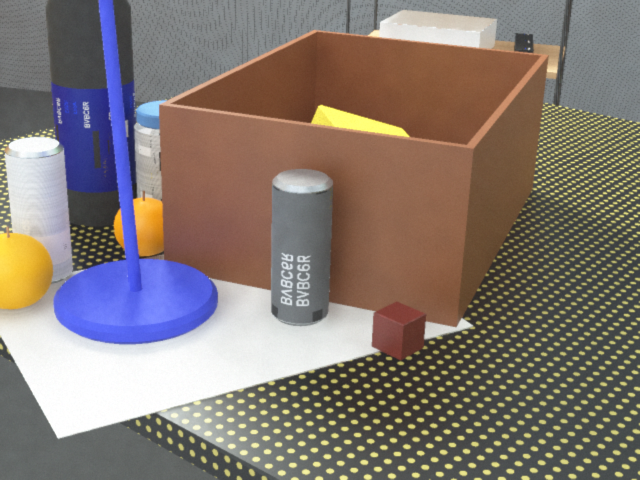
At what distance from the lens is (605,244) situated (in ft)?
3.57

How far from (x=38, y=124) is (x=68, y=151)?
3.18 m

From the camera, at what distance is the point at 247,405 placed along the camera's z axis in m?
0.77

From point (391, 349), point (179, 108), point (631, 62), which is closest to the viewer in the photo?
point (391, 349)

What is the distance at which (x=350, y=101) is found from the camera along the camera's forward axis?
1279 millimetres

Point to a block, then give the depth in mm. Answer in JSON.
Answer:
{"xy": [398, 330], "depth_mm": 829}

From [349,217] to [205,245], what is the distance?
0.16 meters

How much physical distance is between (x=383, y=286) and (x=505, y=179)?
204mm

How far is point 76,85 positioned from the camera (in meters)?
1.03

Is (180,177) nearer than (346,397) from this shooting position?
No

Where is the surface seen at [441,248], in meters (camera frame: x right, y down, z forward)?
(0.107, 0.008, 0.873)

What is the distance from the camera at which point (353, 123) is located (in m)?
1.07

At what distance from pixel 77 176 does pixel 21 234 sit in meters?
0.18

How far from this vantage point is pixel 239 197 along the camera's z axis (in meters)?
0.93

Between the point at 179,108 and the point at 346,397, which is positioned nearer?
the point at 346,397

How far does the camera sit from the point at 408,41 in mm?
1222

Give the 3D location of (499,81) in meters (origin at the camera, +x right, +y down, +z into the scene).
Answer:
(0.218, -0.192, 1.199)

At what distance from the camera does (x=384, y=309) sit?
84.9 centimetres
